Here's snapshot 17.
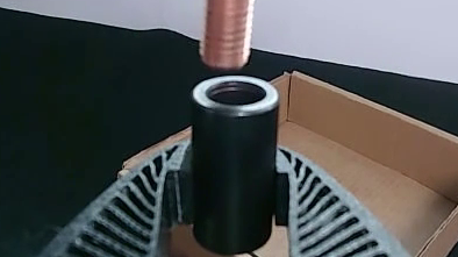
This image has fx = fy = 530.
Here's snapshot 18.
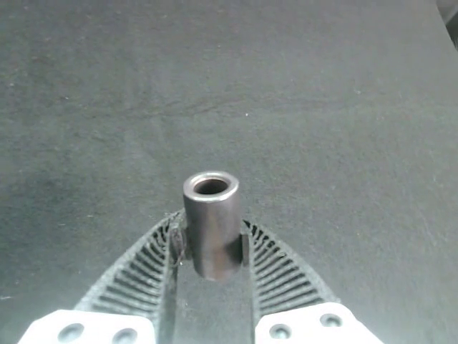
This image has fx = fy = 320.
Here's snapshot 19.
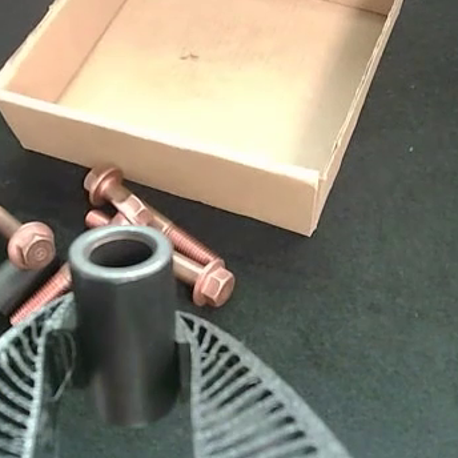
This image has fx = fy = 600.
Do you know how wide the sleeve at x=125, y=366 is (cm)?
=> About 1.9 cm
